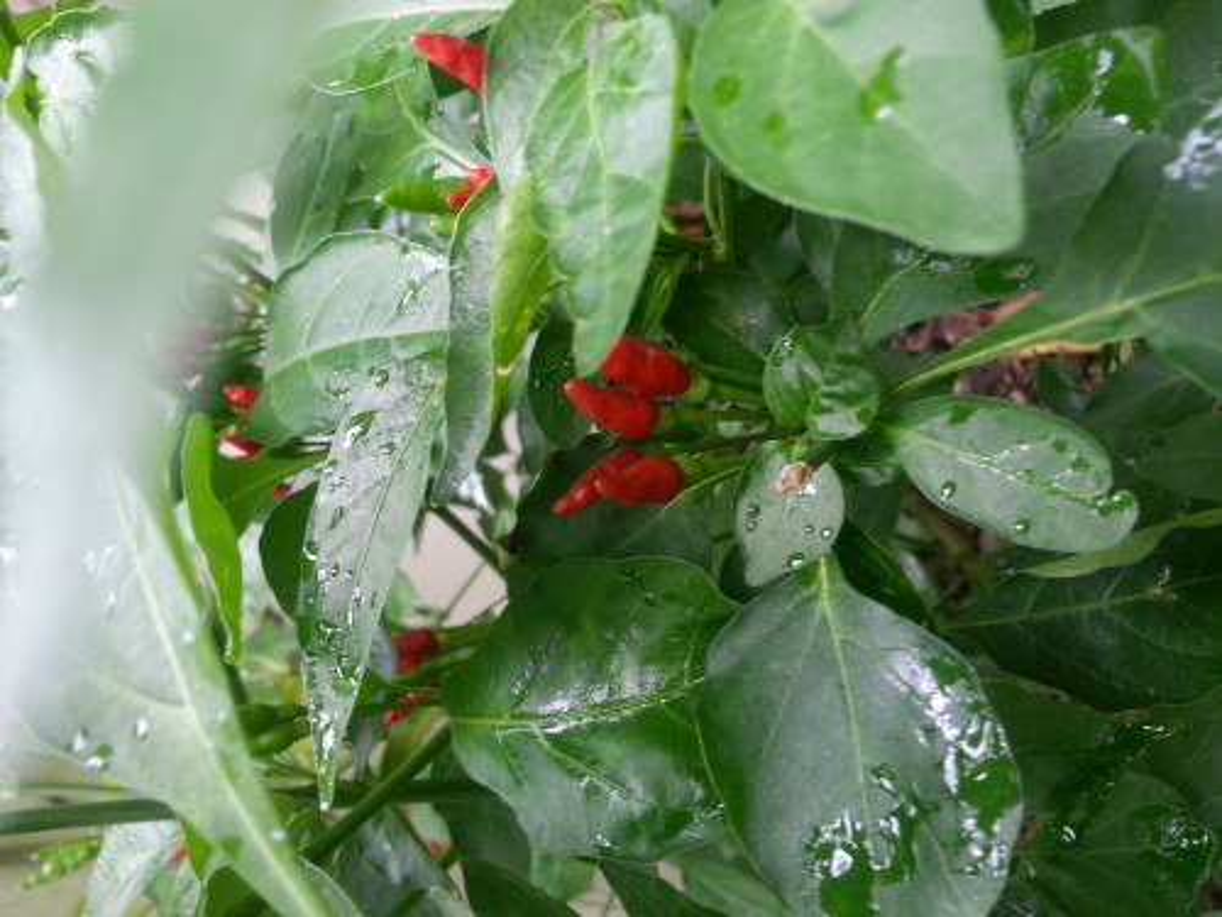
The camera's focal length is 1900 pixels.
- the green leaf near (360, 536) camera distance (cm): 37
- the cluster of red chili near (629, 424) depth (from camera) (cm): 38
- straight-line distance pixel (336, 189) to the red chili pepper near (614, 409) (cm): 11
